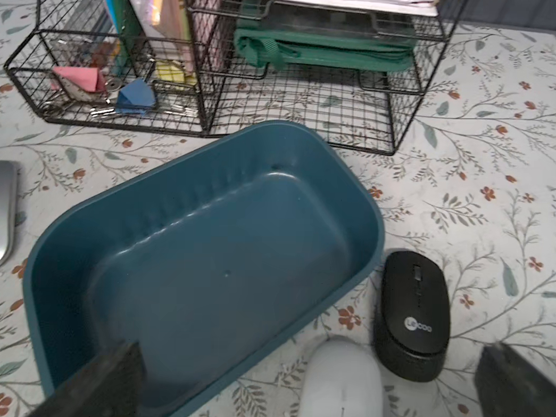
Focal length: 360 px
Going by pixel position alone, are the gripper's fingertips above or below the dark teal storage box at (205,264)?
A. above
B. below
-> B.
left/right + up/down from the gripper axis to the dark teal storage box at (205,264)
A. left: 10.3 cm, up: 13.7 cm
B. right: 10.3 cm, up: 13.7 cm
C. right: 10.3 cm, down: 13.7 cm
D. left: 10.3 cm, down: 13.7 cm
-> D.
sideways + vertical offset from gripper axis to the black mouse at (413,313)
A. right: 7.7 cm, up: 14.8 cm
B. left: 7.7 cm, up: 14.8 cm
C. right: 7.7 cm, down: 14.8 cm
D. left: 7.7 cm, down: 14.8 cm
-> C.
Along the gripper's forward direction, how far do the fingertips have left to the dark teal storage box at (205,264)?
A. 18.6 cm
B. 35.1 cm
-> A.
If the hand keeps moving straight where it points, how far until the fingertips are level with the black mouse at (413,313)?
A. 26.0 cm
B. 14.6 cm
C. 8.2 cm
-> B.
